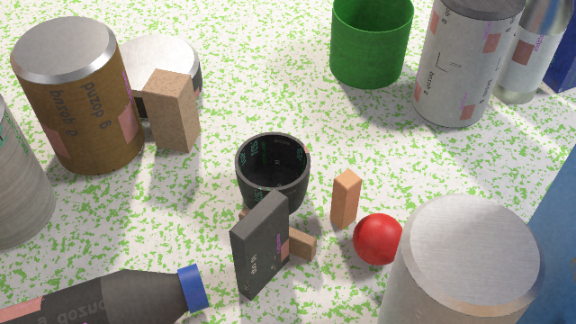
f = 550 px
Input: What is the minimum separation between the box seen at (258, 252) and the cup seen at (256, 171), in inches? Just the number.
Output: 1.0
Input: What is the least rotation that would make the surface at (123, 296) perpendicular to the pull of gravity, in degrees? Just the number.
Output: 8
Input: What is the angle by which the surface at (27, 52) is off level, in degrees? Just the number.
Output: 0
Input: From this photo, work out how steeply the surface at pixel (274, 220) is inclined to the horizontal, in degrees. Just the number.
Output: 90
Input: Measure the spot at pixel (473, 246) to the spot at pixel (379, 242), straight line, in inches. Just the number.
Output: 3.8
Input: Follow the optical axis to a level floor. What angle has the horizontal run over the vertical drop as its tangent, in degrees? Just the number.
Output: 39
